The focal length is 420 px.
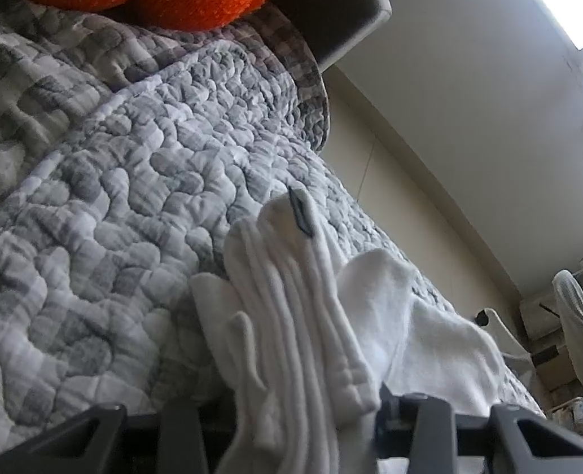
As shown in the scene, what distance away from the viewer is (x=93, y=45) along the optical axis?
222mm

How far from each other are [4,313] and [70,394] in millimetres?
34

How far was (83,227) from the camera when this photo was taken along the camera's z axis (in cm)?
14.9

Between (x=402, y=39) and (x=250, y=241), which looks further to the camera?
(x=402, y=39)

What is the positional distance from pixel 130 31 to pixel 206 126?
0.089 m

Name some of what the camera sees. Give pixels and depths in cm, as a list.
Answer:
- white garment [305, 310]: 11.9 cm
- grey quilted bedspread [28, 232]: 13.2 cm

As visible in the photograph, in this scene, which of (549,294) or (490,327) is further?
(549,294)

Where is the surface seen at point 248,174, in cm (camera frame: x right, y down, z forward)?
(-2.4, -3.5, 23.1)

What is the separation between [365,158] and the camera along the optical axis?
5.630 ft

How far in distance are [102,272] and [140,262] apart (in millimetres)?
17

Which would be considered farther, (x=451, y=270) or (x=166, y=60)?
(x=451, y=270)

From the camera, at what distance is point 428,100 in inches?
73.28

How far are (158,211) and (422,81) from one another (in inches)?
75.52

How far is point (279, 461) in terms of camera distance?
0.308ft

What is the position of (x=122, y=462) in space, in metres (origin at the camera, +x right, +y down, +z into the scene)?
(-0.037, 0.047, 0.076)

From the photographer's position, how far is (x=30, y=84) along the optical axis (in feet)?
0.536

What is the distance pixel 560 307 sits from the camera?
1217 mm

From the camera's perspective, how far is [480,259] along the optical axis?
215.0 centimetres
